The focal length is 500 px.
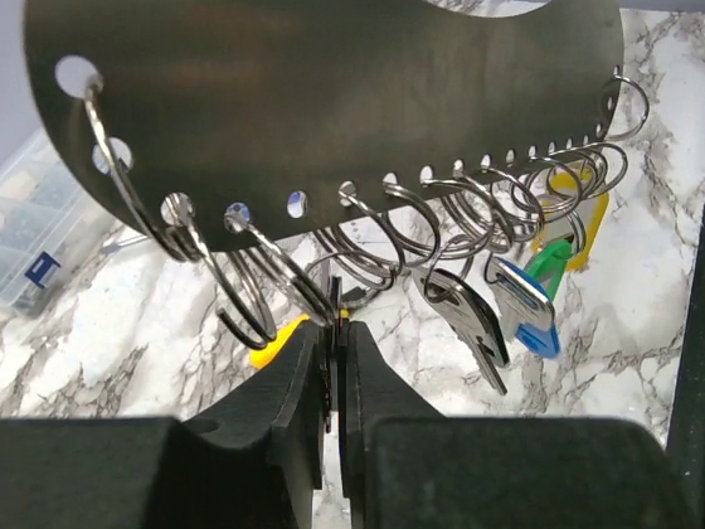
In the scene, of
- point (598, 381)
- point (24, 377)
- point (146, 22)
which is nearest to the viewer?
point (146, 22)

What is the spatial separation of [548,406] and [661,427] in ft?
0.22

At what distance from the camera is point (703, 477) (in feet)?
0.95

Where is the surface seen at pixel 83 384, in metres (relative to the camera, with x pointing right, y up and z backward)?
(-0.219, -0.098, -0.400)

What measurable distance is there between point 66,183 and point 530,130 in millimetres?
497

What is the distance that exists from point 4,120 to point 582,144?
67.0 cm

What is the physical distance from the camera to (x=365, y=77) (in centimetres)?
7.7

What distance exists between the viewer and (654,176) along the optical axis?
1.368 ft

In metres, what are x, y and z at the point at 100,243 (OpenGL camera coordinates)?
(-0.252, 0.021, -0.491)

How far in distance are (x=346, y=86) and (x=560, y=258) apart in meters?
0.12

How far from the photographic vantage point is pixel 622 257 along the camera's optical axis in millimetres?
379

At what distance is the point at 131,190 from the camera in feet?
0.18

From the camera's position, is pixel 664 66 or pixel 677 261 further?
pixel 664 66

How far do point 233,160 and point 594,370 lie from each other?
1.099 ft

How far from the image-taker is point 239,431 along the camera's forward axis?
69mm

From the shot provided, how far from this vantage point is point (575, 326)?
13.92 inches

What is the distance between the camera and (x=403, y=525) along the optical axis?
0.03 metres

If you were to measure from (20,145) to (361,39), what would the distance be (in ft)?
2.24

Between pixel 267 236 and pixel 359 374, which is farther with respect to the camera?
pixel 359 374

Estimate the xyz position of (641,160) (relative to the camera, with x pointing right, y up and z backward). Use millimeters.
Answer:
(254, 91, -429)

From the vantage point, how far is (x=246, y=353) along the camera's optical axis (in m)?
0.39

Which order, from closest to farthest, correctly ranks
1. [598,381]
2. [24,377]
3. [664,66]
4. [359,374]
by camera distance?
[359,374] < [598,381] < [24,377] < [664,66]

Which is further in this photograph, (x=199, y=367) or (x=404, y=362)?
(x=199, y=367)
